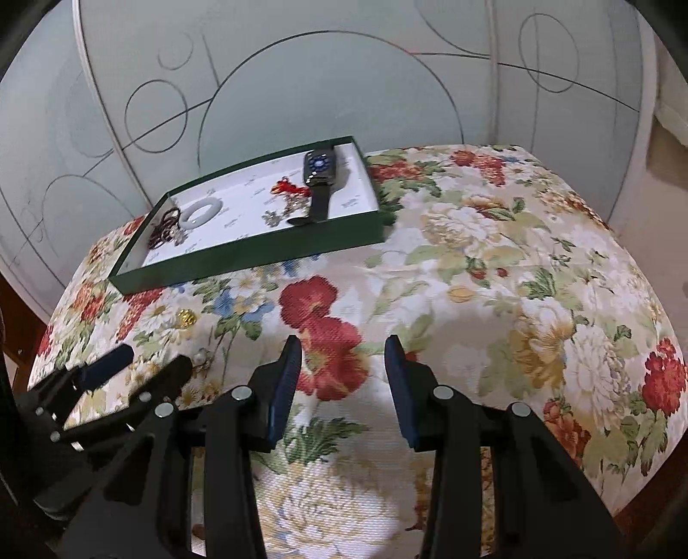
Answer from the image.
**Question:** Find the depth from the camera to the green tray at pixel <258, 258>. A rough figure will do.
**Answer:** Roughly 9 inches

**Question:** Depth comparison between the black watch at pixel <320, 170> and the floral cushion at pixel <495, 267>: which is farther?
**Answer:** The black watch

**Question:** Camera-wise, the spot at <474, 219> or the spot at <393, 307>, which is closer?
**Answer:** The spot at <393, 307>

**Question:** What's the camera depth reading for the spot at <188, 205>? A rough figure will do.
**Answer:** Roughly 15 inches

